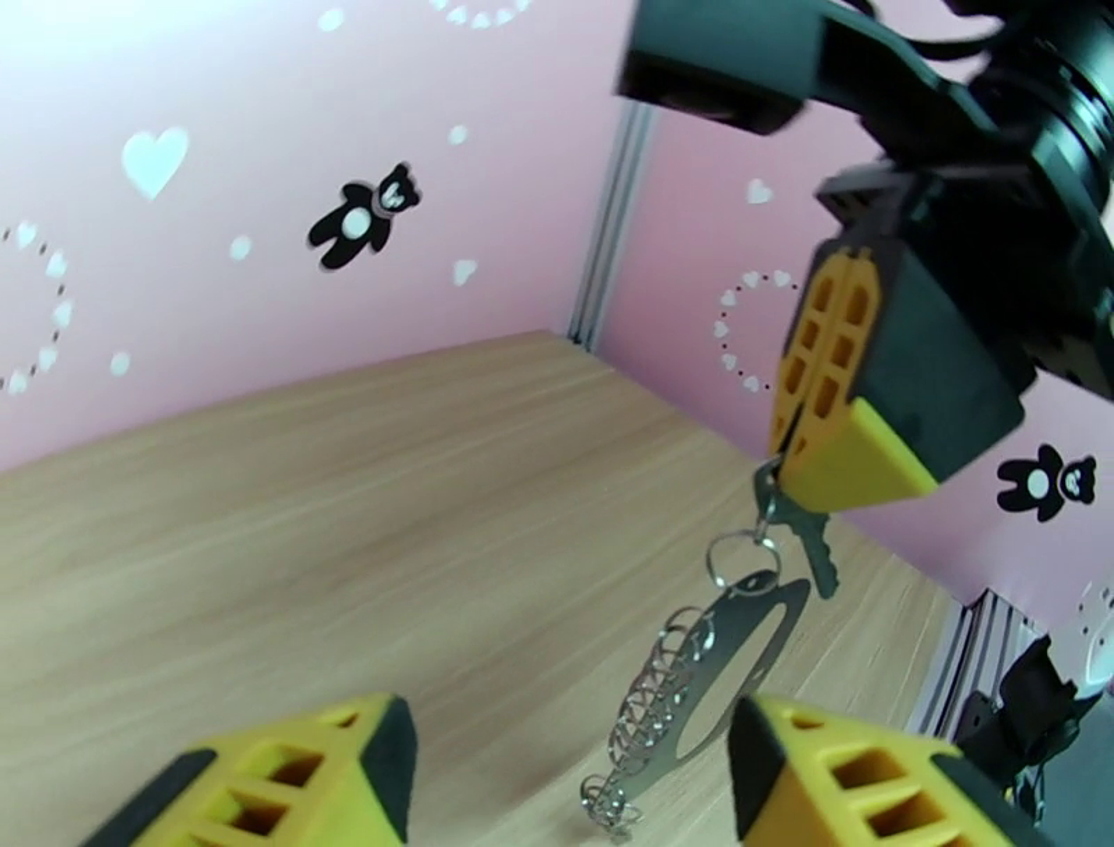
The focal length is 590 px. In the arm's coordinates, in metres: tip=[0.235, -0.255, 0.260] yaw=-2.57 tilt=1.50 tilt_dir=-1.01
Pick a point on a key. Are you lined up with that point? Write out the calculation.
Key: pixel (806, 537)
Where the gripper would land if lowered vertically: below the picture
Error right in the picture ≈ 0.066 m
Error up in the picture ≈ 0.061 m
Picture right, in the arm's axes = (cos(yaw), sin(yaw)) = (cos(-2.57), sin(-2.57)) = (-0.841, -0.541)
Picture up, in the arm's axes = (-sin(yaw), cos(yaw)) = (0.541, -0.841)
Move = error right · picture right + error up · picture up = 0.066 · (-0.841, -0.541) + 0.061 · (0.541, -0.841) = (-0.023, -0.087) m
Target = tip + move = (0.235, -0.255) + (-0.023, -0.087) = (0.212, -0.342) m
Length of the move = √((-0.023)² + (-0.087)²) = 0.090 m
Lined up (within 0.02 m)? 0.090 ≥ 0.02, so no
